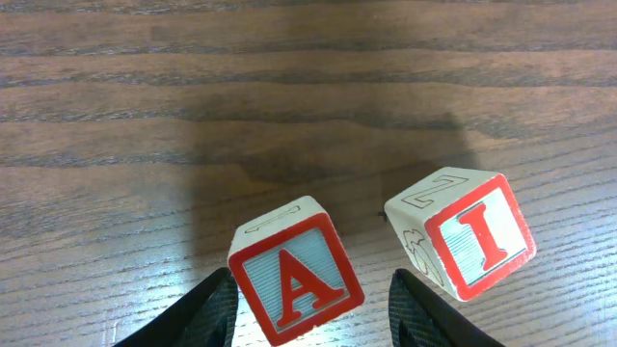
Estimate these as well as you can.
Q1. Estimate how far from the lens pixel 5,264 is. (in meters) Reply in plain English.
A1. Measured from the camera, pixel 5,264 is 0.101 m away.

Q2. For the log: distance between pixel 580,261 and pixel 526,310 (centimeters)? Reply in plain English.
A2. Between pixel 580,261 and pixel 526,310, the distance is 3.3 cm.

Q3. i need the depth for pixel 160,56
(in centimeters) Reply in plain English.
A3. Pixel 160,56 lies at roughly 10.3 cm from the camera.

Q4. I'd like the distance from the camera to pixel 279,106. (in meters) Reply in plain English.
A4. Pixel 279,106 appears at a camera distance of 0.110 m.

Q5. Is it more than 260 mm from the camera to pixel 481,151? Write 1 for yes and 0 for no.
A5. 0

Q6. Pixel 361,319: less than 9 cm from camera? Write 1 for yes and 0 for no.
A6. 0

